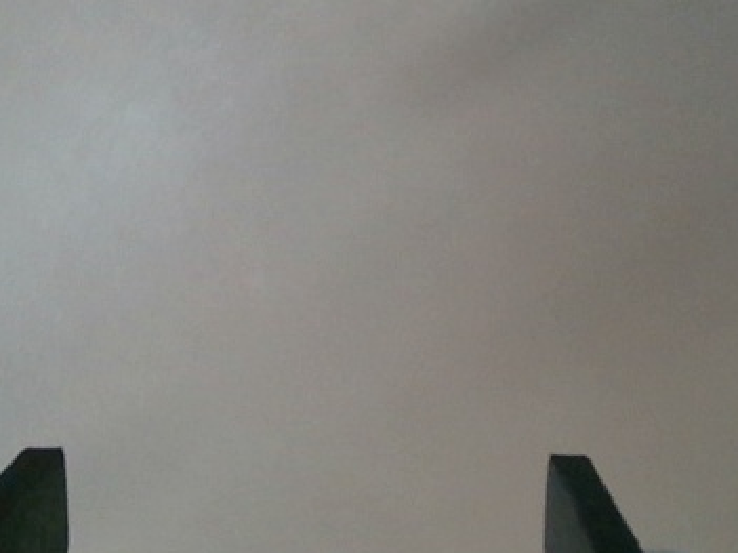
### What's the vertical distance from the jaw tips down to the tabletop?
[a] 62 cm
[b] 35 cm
[b]

